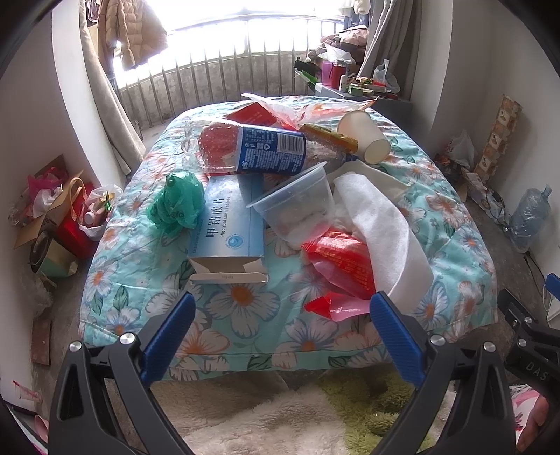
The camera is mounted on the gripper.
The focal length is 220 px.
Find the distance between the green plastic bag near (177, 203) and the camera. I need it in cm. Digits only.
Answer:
17.3
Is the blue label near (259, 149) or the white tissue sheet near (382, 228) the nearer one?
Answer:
white tissue sheet
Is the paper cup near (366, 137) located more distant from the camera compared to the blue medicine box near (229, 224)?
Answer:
yes
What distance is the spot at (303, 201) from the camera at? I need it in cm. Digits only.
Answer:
19.5
